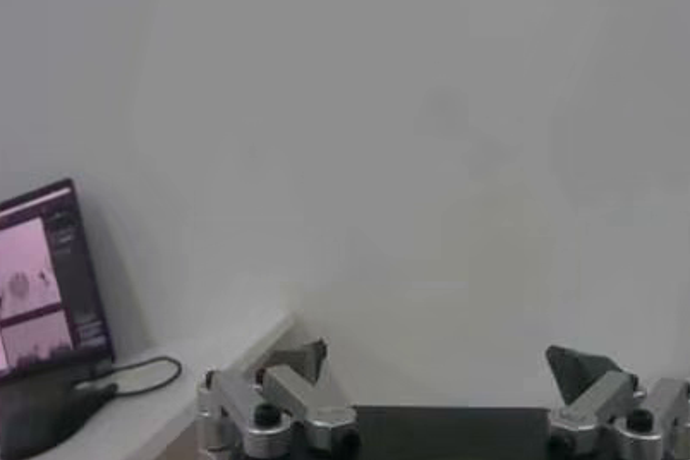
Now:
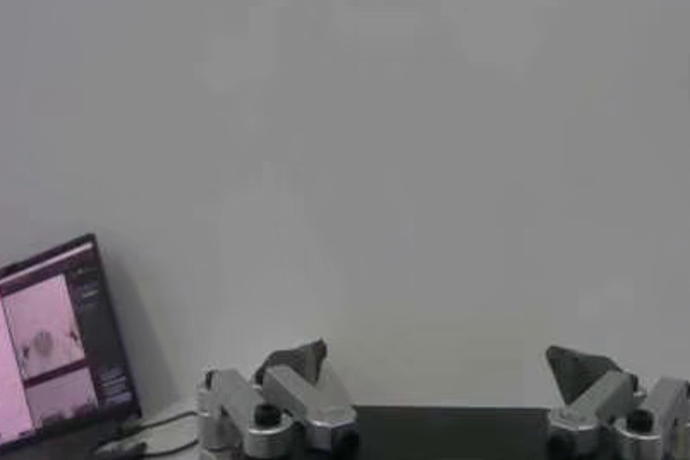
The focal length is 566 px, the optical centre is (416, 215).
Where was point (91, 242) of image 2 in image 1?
[69, 187]
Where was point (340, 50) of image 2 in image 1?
[324, 6]
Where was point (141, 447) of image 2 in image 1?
[112, 387]
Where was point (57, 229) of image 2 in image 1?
[35, 172]
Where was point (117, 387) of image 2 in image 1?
[92, 330]
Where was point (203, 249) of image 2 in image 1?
[181, 199]
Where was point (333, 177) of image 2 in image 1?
[313, 134]
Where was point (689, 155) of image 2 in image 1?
[662, 129]
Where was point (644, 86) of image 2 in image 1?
[623, 58]
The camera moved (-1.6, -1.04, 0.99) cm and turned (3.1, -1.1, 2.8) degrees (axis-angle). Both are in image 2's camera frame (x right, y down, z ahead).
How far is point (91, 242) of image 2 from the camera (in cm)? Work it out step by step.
Match in image 1: (69, 187)
Lens distortion: small
With the camera's turn undone = (69, 187) rotated by (-3.1, 1.1, -2.8) degrees = (84, 234)
Disparity in y = 234 − 242 = -8 px, too small to triangulate
Estimated depth ≈ 73.4 cm
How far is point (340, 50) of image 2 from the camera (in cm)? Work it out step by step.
Match in image 1: (324, 6)
Lens distortion: small
With the camera's turn undone = (324, 6) rotated by (-3.1, 1.1, -2.8) degrees = (328, 45)
Disparity in x = 328 − 340 = -12 px
Pixels from centre = 328 − 416 = -88 px
Depth = (focal length × move right − pixels from centre × move ahead) / disparity = (566 × (-1.6) − (-88) × 0.99) / (-12) = (-905.6 − (-87.12)) / (-12) = -818.48 / (-12) = 68.2 cm
